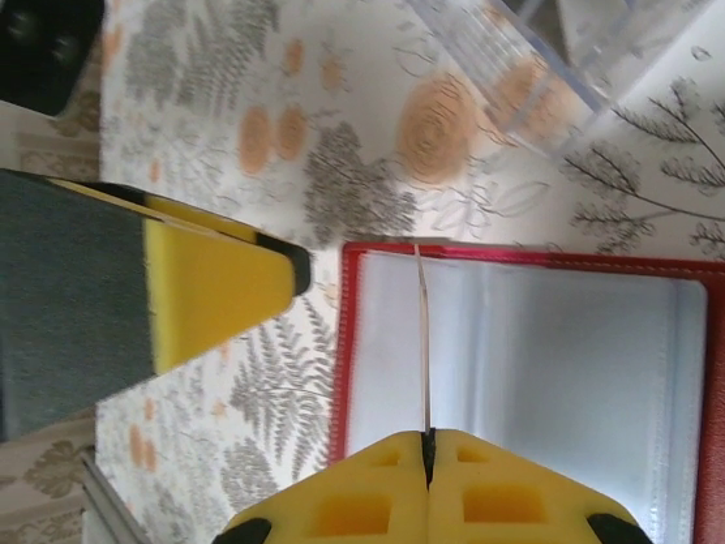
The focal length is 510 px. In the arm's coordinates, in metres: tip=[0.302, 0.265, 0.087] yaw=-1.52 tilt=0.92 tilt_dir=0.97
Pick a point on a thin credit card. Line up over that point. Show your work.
Thin credit card: at (425, 339)
Where the gripper would land: (597, 402)
Gap right in the image ≈ -0.062 m
Gap up in the image ≈ 0.015 m
Image right, in the arm's axes = (cos(yaw), sin(yaw)) = (cos(-1.52), sin(-1.52)) = (0.051, -0.999)
Image up, in the arm's axes = (-sin(yaw), cos(yaw)) = (0.999, 0.051)
Move = gap right * image right + gap up * image up = -0.062 * (0.051, -0.999) + 0.015 * (0.999, 0.051) = (0.012, 0.063) m
New position = tip + move = (0.302, 0.265) + (0.012, 0.063) = (0.314, 0.328) m
Distance to move = sqrt(0.012^2 + 0.063^2) = 0.064 m
Lined up before moving (within 0.02 m)? 0.064 >= 0.02, so no
